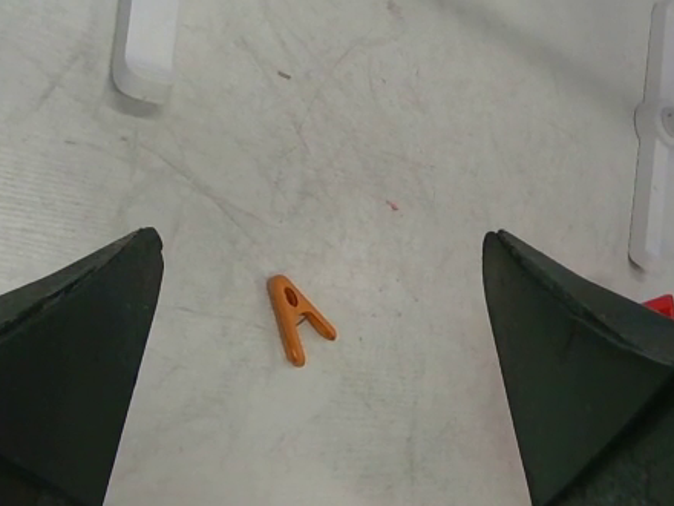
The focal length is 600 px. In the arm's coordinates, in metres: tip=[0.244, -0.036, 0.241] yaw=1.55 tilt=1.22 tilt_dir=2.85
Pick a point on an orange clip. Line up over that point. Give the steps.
Orange clip: at (291, 304)
Going straight down, the gripper lands at: (99, 284)
Offset right in the picture ≈ 0.118 m
Offset up in the picture ≈ -0.007 m
Picture right, in the arm's axes = (cos(yaw), sin(yaw)) = (cos(1.55), sin(1.55)) = (0.021, 1.000)
Picture up, in the arm's axes = (-sin(yaw), cos(yaw)) = (-1.000, 0.021)
Move = offset right × picture right + offset up × picture up = 0.118 × (0.021, 1.000) + (-0.007) × (-1.000, 0.021) = (0.009, 0.118) m
New position = tip + move = (0.244, -0.036) + (0.009, 0.118) = (0.253, 0.082) m
Length of the move = √(0.009² + 0.118²) = 0.118 m
Lined up before the move (within 0.02 m)? 0.118 ≥ 0.02, so no
